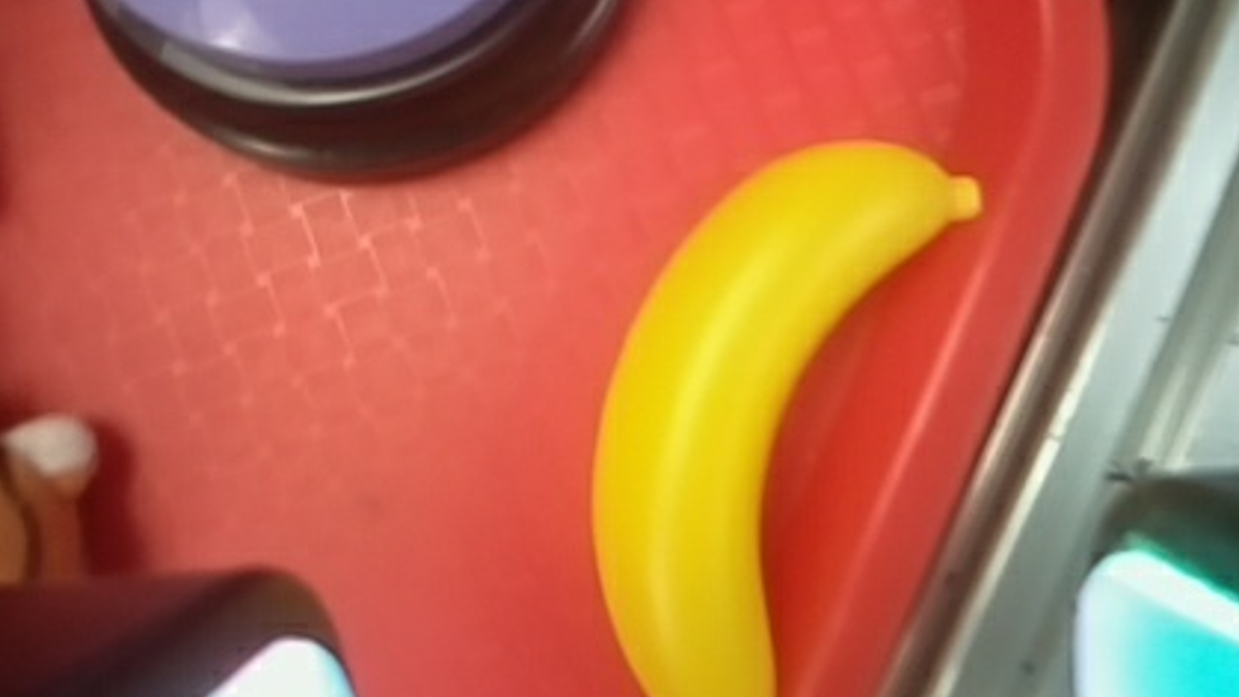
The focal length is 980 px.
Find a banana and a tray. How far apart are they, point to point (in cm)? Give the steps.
Banana: pixel (727, 446), depth ≈ 13.1 cm
Tray: pixel (428, 357), depth ≈ 14.9 cm
Difference in the image plane ≈ 4.7 cm
Depth difference = 14.9 - 13.1 = 1.8 cm
Distance = √(difference in the image plane² + depth difference²) = √(4.7² + 1.8²) = 5.0 cm
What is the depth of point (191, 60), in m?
0.13
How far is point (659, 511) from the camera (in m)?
0.13
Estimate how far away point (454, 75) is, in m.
0.13
